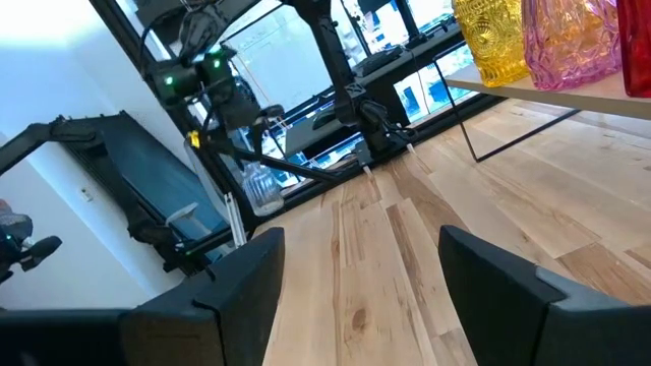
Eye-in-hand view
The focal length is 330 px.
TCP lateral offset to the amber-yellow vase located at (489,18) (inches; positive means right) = 5.4
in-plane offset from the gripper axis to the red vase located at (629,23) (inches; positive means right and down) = 5.5, -2.9
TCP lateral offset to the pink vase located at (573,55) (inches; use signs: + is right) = 6.2
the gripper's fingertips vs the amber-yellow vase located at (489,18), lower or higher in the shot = lower
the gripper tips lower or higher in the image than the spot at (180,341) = higher
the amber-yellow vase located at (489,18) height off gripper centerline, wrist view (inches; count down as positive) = -3.7
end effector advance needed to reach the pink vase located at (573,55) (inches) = 5.9
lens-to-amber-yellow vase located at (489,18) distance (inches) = 12.2
